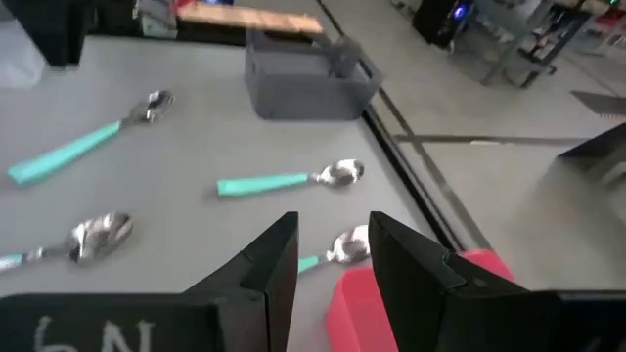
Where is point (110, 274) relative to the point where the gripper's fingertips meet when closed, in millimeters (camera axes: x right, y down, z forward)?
(-186, 69, 166)

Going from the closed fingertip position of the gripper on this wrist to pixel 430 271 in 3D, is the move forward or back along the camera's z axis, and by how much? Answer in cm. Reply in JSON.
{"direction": "back", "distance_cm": 4.2}

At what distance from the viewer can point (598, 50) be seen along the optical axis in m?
4.724

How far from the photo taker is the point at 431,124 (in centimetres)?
217.3

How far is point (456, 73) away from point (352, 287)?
3042 millimetres

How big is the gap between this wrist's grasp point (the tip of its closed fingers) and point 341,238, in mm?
252

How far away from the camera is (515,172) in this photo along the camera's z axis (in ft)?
6.838

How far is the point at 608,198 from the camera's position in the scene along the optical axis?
85.98 inches

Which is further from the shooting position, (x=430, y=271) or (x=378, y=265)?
(x=378, y=265)

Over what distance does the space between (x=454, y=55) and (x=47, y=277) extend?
3.529 m

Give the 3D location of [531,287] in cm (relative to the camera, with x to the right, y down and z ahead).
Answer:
(104.6, 54.1, 149.1)

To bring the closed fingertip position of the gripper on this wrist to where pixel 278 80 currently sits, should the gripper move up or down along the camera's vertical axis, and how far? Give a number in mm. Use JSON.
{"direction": "up", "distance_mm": 141}

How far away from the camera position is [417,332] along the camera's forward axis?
73 mm

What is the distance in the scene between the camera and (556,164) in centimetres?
229.4

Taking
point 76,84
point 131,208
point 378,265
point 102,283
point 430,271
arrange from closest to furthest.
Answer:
point 430,271
point 378,265
point 102,283
point 131,208
point 76,84

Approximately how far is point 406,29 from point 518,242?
2.413m

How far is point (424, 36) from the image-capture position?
3177mm

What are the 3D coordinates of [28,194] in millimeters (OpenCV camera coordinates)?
(-269, 19, 300)

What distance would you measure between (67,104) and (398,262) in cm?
45.2

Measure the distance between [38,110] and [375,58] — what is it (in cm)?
254.4

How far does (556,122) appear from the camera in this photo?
274.5 centimetres

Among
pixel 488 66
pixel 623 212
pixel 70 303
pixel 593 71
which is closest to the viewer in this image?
pixel 70 303

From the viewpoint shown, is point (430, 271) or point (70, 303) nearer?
point (70, 303)

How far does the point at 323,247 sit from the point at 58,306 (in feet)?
1.076

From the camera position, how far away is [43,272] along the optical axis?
26.2 cm

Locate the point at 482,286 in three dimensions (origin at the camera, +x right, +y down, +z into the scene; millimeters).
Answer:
(33, 22, 61)

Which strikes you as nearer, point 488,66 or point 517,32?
point 517,32
